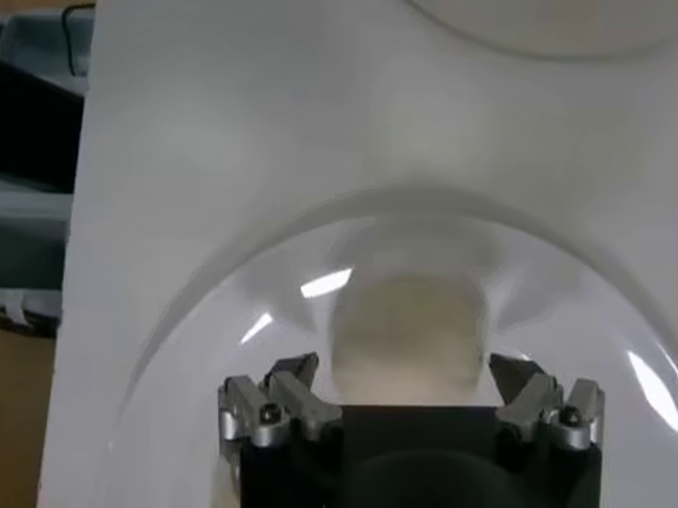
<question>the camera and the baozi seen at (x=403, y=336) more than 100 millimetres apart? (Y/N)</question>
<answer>Y</answer>
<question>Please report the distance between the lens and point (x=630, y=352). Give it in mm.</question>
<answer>233 millimetres</answer>
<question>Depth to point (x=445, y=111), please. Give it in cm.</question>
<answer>27.6 centimetres</answer>
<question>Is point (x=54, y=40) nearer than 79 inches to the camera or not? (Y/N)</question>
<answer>Y</answer>
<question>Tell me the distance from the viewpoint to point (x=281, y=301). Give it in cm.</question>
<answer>25.2 centimetres</answer>
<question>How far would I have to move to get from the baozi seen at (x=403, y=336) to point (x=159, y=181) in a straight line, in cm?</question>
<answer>17.2 centimetres</answer>
